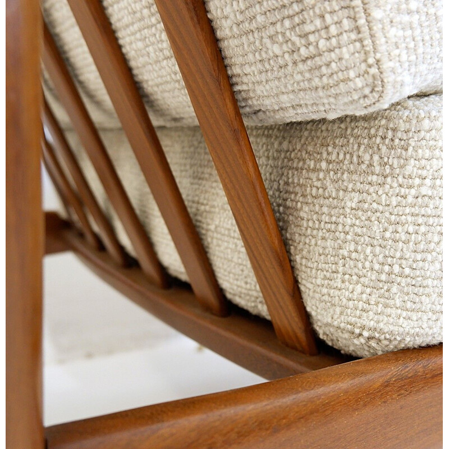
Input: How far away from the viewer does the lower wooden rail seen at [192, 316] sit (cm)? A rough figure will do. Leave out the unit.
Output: 81
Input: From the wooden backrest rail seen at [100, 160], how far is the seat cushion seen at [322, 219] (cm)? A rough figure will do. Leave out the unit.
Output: 30
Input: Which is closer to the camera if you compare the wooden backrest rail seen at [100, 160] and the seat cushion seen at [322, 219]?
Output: seat cushion
